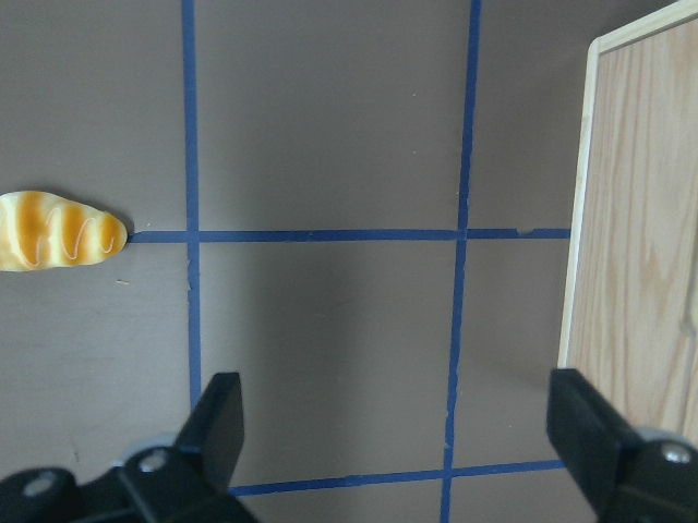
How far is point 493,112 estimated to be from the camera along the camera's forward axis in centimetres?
46.0

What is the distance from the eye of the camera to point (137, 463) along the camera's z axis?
0.097 m

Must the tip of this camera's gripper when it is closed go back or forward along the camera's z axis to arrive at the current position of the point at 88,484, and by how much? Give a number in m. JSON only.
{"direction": "back", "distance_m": 0.057}

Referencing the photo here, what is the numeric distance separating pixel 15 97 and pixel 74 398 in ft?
0.829

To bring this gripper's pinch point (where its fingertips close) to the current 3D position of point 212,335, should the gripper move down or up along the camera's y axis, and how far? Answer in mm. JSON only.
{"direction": "down", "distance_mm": 28}

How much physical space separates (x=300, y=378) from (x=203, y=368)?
3.44 inches

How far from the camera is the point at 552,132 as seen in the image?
0.472m

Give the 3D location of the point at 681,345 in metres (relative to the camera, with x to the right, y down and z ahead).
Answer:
(0.225, 0.060, 0.354)

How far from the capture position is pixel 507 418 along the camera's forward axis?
51.3 centimetres

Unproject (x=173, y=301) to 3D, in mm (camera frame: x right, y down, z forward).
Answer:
(-160, 36, 443)

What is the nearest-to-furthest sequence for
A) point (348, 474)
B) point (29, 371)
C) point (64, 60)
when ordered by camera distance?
point (64, 60) → point (29, 371) → point (348, 474)

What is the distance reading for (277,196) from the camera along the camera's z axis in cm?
44.2

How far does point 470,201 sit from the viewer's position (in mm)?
470

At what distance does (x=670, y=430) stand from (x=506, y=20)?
1.171 feet

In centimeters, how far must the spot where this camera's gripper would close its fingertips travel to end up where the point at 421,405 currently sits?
35.6

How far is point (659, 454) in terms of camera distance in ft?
0.329

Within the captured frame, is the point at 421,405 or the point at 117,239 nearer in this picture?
the point at 117,239

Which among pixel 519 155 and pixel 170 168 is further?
pixel 519 155

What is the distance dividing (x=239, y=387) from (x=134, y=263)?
0.333 meters

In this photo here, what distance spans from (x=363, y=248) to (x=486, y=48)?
0.208 metres

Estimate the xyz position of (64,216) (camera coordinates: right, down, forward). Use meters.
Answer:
(-0.226, -0.034, 0.393)

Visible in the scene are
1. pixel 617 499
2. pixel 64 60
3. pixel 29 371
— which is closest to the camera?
pixel 617 499

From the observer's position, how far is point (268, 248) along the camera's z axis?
448 millimetres

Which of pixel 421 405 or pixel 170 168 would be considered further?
pixel 421 405

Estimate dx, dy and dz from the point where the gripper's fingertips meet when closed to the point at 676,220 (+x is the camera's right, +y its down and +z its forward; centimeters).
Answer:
(21.3, -6.6, 20.0)

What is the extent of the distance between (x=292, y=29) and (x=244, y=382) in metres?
0.310

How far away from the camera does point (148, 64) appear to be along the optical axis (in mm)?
410
